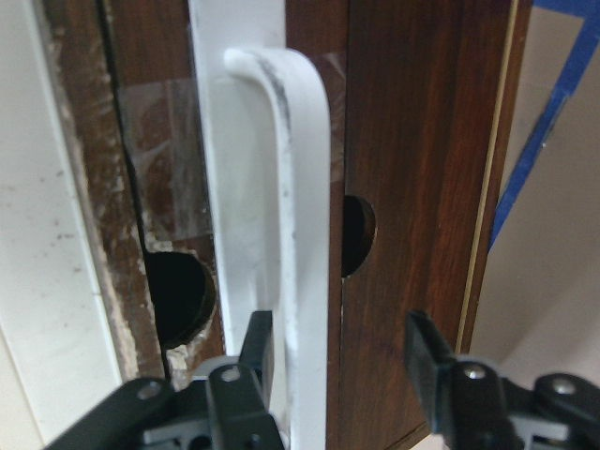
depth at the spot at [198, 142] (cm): 12.7
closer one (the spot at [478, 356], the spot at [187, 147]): spot at [187, 147]
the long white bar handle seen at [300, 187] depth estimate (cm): 11.4
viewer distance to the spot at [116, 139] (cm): 11.4
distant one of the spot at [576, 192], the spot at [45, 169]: spot at [576, 192]
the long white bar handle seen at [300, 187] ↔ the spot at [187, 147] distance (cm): 3.7
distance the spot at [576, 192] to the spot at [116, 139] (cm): 20.4
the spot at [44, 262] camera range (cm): 12.1
